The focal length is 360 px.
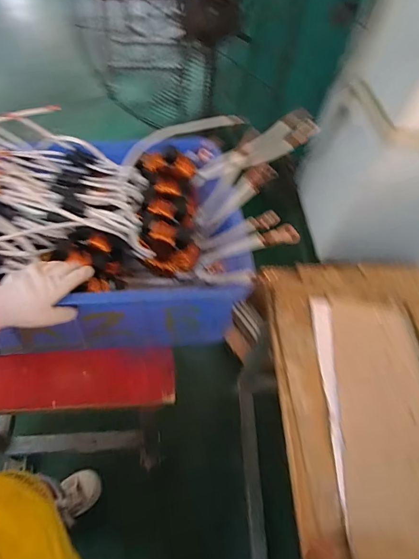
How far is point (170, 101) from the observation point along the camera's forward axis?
255.8 cm

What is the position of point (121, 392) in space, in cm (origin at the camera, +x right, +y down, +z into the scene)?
(-17.1, 19.5, 69.0)

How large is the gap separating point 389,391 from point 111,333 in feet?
1.674

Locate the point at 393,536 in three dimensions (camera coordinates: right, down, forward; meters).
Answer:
(0.236, 0.330, 0.592)

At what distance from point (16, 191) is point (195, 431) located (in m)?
0.941

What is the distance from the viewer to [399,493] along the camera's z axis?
0.630 m

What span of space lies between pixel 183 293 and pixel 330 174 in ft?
3.763

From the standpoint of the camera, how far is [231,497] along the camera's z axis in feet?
3.663

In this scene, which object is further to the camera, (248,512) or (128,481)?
(128,481)

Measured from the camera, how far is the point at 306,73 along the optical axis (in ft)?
5.718

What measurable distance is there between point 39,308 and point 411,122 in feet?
3.950

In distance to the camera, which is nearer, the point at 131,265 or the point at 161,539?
the point at 131,265

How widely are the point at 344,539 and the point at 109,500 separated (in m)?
0.812

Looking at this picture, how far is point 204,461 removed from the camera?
1.197 m

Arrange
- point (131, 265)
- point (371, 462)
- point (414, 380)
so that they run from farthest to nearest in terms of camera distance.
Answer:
1. point (131, 265)
2. point (414, 380)
3. point (371, 462)

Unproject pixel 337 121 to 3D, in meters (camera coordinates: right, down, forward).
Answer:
(0.490, -0.636, 1.371)

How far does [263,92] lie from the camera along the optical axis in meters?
1.918

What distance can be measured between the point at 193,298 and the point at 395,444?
399 millimetres

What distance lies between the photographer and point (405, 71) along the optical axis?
1.085m

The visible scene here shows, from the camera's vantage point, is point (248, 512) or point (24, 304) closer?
point (24, 304)

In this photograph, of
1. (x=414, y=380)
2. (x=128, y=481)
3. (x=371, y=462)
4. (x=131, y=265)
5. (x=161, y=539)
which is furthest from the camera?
(x=128, y=481)

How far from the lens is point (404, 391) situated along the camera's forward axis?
72.5 centimetres

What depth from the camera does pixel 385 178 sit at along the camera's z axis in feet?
4.177
